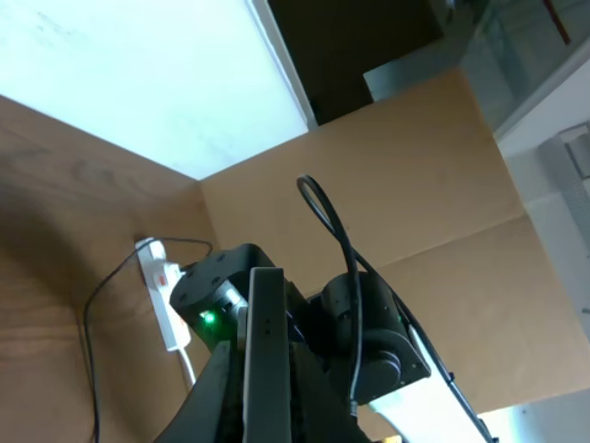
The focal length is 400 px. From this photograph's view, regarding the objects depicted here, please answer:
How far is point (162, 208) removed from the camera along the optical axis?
0.90 m

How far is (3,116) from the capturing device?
1.718 feet

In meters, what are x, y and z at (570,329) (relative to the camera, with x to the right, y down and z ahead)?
(0.624, 0.244, 0.930)

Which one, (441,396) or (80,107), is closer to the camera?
(441,396)

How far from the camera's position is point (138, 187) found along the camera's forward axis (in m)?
0.82

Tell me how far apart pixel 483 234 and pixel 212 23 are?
78.2 centimetres

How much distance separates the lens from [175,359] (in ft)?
2.36

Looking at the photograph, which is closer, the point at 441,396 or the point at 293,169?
the point at 441,396

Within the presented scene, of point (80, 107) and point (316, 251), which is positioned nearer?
point (80, 107)

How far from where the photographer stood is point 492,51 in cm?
312.1

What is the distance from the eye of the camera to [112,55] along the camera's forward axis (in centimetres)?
54.1

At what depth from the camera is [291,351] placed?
3.49 inches

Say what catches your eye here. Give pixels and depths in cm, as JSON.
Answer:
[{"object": "phone", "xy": [266, 357], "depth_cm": 7.5}]

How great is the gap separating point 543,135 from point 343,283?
3.10 m

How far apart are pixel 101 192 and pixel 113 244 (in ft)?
0.32

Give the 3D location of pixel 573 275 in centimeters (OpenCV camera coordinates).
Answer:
(215.8, 41.6, 319.1)

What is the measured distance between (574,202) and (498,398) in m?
2.75

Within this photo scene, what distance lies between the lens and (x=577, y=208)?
10.169ft
